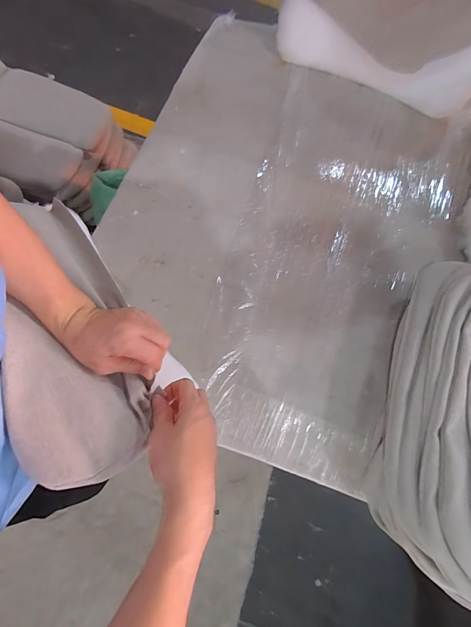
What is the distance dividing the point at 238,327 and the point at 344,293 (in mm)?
226

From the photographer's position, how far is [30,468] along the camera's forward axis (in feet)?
0.971

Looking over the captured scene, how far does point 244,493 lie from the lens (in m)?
1.219

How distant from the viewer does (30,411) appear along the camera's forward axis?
303 millimetres

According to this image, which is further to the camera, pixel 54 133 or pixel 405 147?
pixel 54 133

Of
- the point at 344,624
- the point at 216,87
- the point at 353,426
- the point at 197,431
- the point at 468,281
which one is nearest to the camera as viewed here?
the point at 197,431

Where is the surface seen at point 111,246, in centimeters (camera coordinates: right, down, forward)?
(-25.1, -14.2, 55.1)

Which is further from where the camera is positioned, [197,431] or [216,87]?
[216,87]

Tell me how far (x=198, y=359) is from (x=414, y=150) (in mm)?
700

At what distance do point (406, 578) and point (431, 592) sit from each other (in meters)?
0.081

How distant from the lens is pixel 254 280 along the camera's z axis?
0.569m

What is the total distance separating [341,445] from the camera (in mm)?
545

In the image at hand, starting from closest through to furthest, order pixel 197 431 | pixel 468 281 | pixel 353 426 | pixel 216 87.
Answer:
pixel 197 431
pixel 468 281
pixel 353 426
pixel 216 87

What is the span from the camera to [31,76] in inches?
37.30

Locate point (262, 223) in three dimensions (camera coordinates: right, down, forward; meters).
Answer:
(0.056, -0.198, 0.583)

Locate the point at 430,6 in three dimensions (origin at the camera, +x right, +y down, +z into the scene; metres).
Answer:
(0.363, -0.575, 0.462)

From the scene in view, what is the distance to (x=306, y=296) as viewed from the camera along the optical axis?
1.878 feet

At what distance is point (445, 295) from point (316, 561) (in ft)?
3.866

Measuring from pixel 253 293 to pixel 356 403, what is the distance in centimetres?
27.1

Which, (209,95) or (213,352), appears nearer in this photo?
(213,352)

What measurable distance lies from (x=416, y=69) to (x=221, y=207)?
52.2cm

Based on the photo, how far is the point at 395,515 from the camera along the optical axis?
45.6 centimetres

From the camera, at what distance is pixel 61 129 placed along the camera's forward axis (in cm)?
95.0
